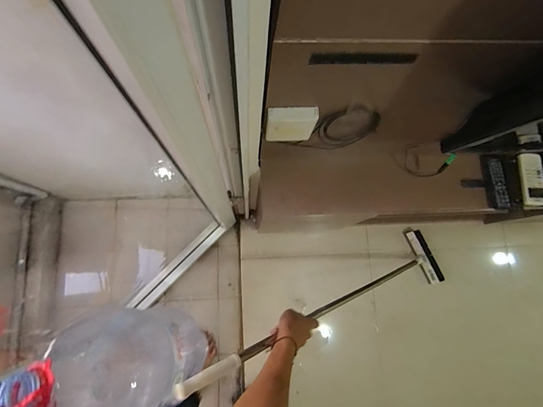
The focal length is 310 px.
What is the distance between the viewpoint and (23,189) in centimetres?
98.3

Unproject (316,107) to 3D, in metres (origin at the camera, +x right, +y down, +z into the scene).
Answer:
(0.077, -0.162, 0.520)

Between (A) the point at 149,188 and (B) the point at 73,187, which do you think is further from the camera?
(A) the point at 149,188

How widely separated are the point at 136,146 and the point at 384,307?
1.139 meters

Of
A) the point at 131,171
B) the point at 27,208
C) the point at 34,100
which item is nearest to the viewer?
the point at 34,100

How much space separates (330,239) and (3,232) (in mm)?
1116

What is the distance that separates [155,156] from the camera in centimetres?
92.2

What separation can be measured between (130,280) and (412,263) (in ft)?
3.463

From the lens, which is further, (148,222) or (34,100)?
(148,222)

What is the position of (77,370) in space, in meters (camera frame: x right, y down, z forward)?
(-0.458, 0.394, 0.726)

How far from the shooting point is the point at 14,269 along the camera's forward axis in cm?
104.8

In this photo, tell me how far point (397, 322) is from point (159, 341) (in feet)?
3.099

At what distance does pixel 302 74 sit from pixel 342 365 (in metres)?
1.190

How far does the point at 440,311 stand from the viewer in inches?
47.99

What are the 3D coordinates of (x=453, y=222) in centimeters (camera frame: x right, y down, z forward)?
(71.5, 7.6, 120.5)

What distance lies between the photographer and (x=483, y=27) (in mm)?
357

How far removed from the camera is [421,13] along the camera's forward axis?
0.336 metres

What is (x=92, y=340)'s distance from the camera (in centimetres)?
76.4

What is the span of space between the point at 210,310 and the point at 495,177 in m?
0.992

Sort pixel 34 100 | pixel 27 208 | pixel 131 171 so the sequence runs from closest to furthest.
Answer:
pixel 34 100, pixel 131 171, pixel 27 208

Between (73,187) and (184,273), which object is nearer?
(73,187)

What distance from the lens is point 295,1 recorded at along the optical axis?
31.3 centimetres

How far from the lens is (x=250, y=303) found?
3.798ft
